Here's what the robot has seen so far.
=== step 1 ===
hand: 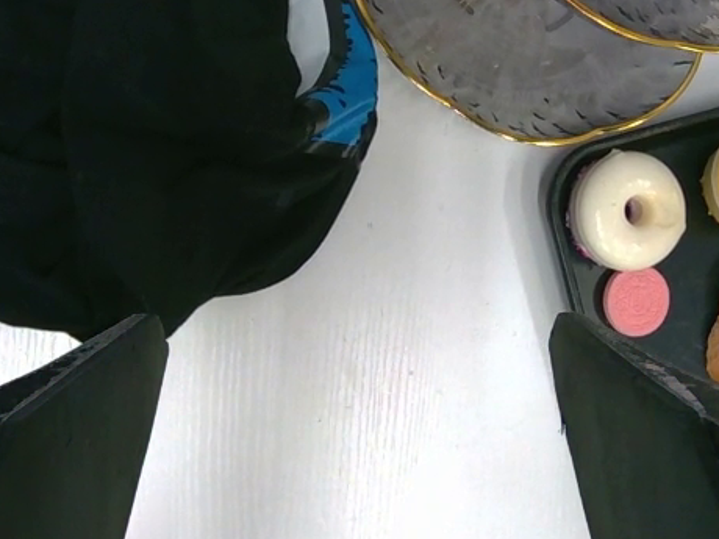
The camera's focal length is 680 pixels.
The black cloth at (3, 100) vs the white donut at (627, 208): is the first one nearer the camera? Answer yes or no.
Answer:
Yes.
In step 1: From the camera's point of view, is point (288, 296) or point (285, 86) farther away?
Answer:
point (288, 296)
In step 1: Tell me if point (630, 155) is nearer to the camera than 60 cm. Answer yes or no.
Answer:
Yes.
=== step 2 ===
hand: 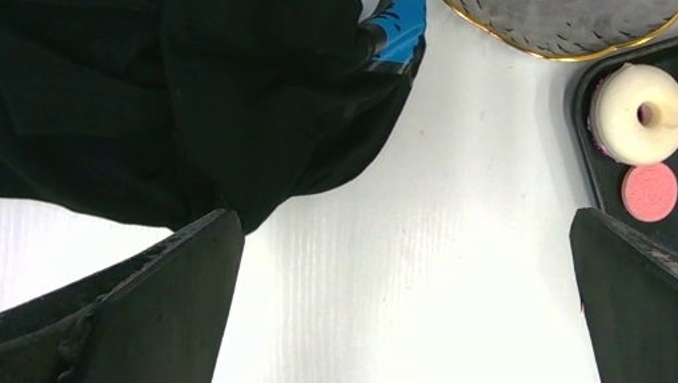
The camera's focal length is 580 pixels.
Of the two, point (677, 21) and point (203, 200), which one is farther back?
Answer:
point (677, 21)
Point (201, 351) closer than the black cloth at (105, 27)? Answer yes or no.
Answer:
Yes.
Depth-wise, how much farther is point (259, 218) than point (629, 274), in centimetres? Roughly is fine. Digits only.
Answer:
21
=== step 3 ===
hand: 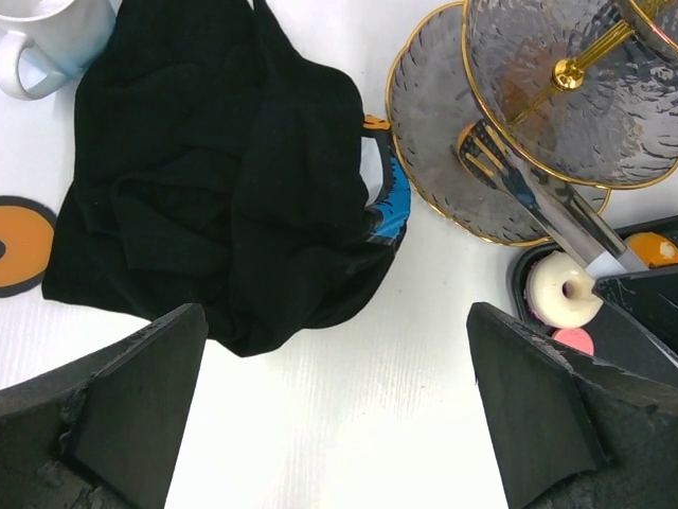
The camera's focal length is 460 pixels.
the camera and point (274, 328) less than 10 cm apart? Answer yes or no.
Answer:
No.
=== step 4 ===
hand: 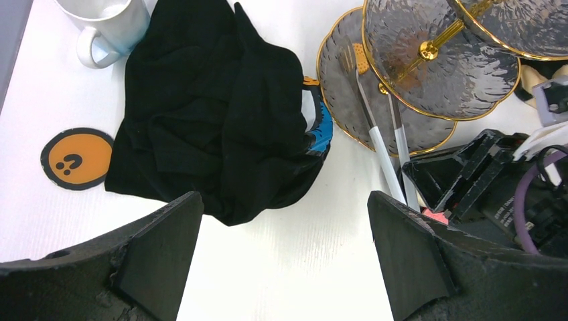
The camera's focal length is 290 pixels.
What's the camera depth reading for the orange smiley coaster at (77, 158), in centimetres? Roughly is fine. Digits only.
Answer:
37
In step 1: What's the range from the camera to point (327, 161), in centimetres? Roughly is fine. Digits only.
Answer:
31
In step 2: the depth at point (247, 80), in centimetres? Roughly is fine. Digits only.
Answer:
29
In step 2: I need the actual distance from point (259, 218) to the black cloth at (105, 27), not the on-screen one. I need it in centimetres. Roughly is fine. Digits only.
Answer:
12
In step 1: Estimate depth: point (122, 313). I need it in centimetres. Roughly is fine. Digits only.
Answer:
30
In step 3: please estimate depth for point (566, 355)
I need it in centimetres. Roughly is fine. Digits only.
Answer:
10
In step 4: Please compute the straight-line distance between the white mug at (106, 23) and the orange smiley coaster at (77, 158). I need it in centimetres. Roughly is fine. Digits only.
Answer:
18
